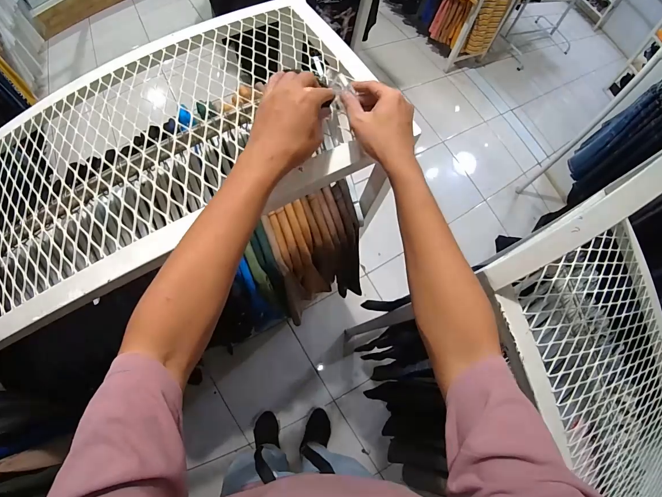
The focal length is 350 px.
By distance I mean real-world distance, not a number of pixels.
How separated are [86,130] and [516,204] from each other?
1.973 metres

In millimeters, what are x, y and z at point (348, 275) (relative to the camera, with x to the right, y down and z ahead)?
(41, 63, 826)

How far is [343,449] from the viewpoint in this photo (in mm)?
1300

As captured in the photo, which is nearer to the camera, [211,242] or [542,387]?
[211,242]

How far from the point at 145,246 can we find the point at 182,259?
0.126 m

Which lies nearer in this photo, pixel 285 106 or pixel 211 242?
pixel 211 242

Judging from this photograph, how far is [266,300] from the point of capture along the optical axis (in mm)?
735

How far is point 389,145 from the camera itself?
0.385m

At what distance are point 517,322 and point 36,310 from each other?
0.639 meters

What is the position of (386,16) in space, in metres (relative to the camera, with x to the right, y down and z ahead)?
(0.434, -1.652, 2.131)

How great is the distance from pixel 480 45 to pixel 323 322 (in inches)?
75.61

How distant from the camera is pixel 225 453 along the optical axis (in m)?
1.213

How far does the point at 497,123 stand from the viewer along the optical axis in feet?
6.535

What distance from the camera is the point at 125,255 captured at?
38.4 cm

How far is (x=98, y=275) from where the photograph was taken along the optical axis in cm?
37.2

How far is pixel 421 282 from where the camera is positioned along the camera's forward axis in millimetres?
373

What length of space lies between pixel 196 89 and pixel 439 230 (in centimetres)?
40.5

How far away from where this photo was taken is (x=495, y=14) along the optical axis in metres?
1.550

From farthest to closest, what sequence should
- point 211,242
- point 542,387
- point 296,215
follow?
point 296,215, point 542,387, point 211,242

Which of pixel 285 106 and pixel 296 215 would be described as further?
pixel 296 215

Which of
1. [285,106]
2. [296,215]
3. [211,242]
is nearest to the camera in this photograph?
[211,242]

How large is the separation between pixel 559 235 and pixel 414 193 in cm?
18.1

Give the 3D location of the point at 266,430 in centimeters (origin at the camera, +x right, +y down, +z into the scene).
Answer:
(-24.5, 73.4, 126.6)
